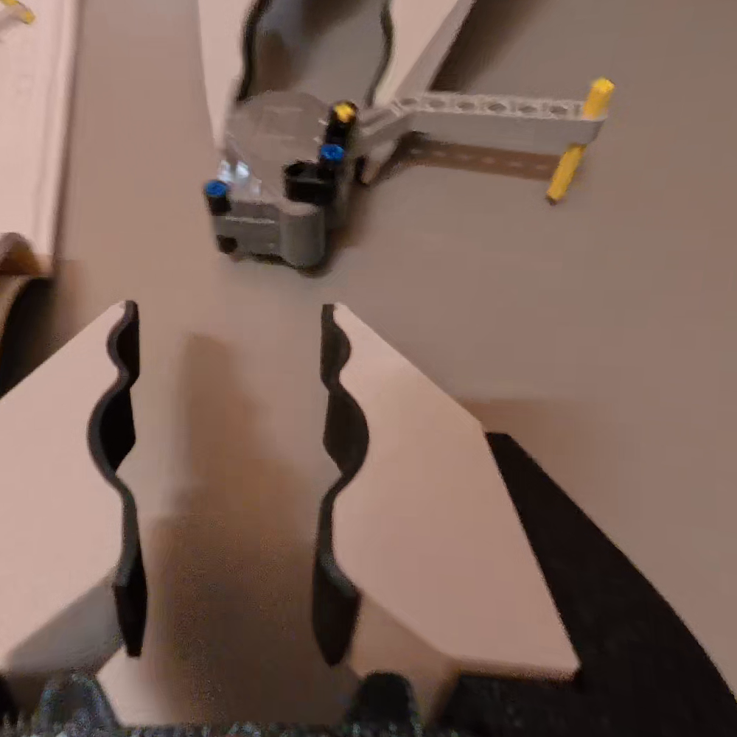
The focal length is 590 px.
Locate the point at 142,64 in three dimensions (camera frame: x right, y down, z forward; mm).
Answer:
(-86, -114, 208)

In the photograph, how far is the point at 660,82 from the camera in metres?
0.231

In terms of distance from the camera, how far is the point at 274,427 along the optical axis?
0.576 ft

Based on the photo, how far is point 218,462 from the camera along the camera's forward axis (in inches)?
6.68

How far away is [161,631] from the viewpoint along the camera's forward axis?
15.4cm

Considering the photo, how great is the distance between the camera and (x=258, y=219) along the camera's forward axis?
0.167 m

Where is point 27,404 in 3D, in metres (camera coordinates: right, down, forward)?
(-0.057, 0.006, 0.089)

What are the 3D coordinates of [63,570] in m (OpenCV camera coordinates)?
(-0.037, 0.024, 0.065)

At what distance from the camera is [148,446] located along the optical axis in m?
0.168

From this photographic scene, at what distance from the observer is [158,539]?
0.527ft

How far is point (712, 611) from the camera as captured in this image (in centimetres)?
17.8

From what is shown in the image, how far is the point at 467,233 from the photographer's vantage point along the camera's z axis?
20.4 centimetres
